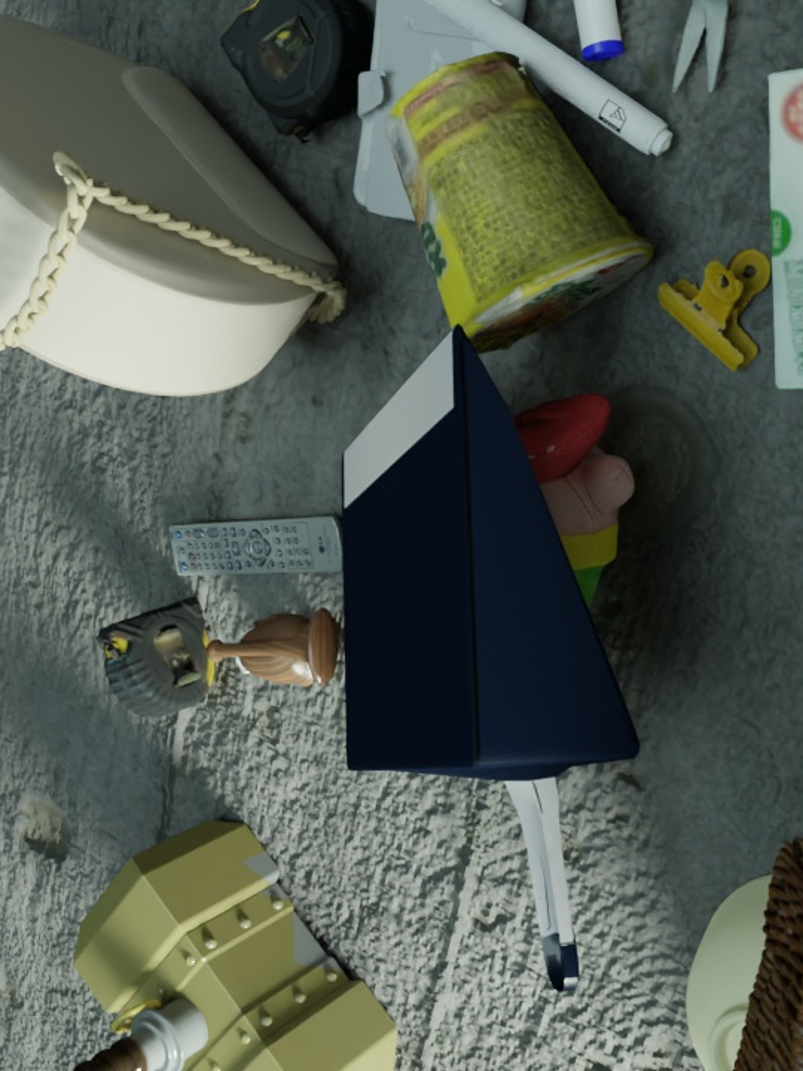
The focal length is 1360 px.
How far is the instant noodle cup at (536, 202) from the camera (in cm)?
60.7
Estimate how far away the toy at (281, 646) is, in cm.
75.8
